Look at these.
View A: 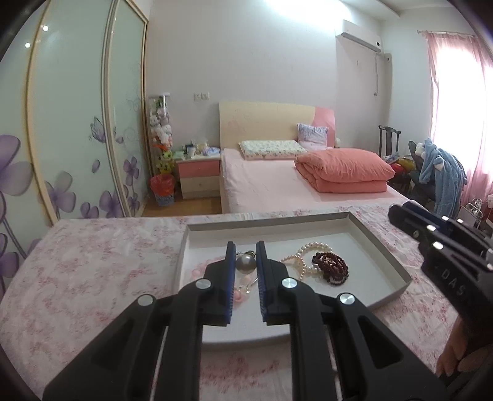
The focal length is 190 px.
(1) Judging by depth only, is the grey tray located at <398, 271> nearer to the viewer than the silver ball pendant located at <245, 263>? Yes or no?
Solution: no
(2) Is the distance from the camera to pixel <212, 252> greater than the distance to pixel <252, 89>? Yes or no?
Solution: no
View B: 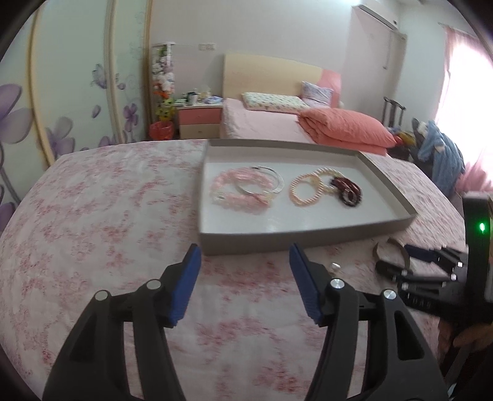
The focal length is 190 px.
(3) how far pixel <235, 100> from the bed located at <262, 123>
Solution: About 70 centimeters, straight-line.
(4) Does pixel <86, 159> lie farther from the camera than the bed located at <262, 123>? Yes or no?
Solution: no
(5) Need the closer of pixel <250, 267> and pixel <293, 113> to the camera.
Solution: Pixel <250, 267>, I think.
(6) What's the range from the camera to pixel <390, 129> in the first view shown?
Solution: 189 centimeters from the camera.
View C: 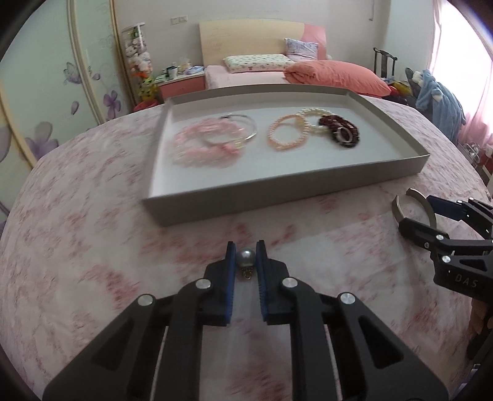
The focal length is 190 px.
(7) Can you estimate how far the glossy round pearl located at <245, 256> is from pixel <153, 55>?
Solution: It's about 227 centimeters.
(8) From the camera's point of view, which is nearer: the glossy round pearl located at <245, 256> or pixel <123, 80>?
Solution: I'd say the glossy round pearl located at <245, 256>.
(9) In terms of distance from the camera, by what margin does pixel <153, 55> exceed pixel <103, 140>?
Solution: It's 115 centimeters farther away.
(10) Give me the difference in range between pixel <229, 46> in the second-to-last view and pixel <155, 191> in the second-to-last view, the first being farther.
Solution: Estimated 132 centimeters.
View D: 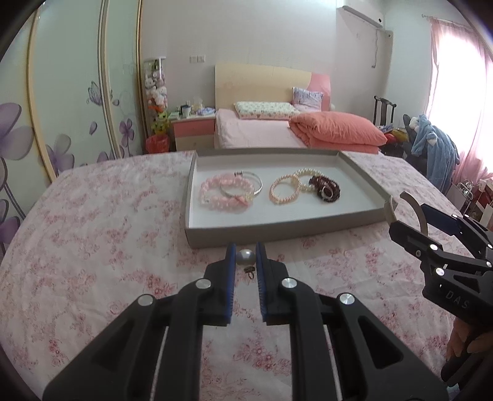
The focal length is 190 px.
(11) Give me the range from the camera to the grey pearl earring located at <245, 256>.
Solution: Depth: 12 centimeters.
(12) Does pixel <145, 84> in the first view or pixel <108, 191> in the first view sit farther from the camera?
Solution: The farther one is pixel <145, 84> in the first view.
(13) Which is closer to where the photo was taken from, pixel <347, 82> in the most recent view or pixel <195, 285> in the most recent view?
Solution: That's pixel <195, 285> in the most recent view.
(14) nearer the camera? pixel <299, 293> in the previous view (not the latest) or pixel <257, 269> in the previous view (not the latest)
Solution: Pixel <299, 293> in the previous view (not the latest) is in front.
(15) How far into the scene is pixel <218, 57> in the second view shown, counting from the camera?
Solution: The camera is 164 centimeters from pixel <218, 57> in the second view shown.
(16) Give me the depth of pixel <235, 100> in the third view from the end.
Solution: It's 186 centimeters away.
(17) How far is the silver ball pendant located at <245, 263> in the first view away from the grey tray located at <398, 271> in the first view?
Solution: That's roughly 27 centimeters.
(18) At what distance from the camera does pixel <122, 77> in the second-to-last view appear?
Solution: 136 centimeters.
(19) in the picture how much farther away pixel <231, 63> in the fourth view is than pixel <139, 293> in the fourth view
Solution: Pixel <231, 63> in the fourth view is 159 centimeters farther back.
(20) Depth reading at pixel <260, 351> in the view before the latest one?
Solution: I'd estimate 9 centimeters.
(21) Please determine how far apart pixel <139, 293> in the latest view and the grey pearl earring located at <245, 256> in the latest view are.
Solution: Just about 13 centimeters.
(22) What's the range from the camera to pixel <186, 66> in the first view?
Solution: Approximately 168 centimeters.
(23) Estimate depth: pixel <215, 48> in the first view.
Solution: Close to 163 centimeters.
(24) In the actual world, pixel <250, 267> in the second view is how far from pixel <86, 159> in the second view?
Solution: 43 centimeters
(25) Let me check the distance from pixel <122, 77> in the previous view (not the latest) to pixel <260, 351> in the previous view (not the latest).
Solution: Around 231 centimeters, point to point.
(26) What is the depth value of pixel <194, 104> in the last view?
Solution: The depth is 191 centimeters.
